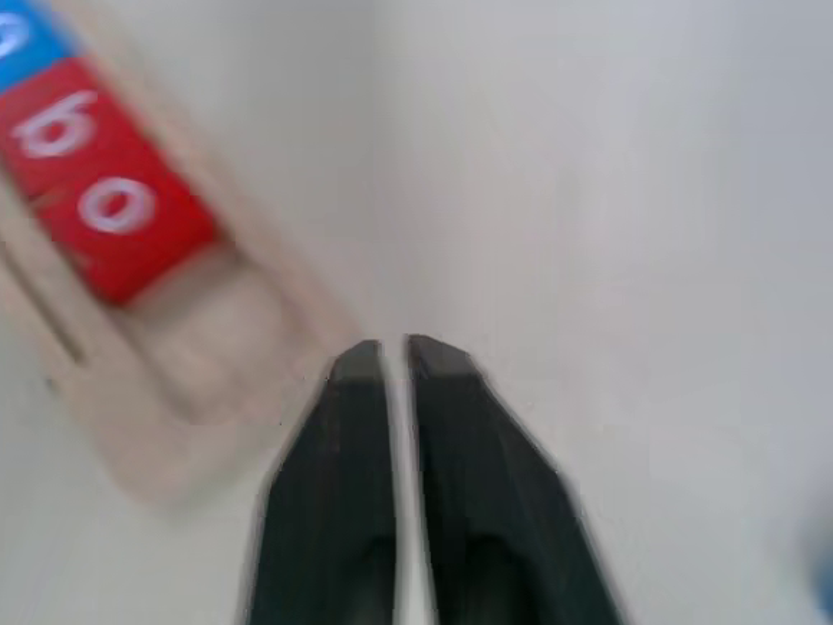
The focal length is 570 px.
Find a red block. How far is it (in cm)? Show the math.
Location: (59, 122)
Edges: (2, 157), (112, 97)
Size in the image = √((112 − 2)² + (157 − 97)²) = 125 px
Real size ≈ 2.8 cm
Depth = focal length × real size / size in the image = 570 × 2.8 / 125 = 12.8 cm
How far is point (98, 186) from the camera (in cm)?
12.6
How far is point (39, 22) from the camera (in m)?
0.139
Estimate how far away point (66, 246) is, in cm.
12.3
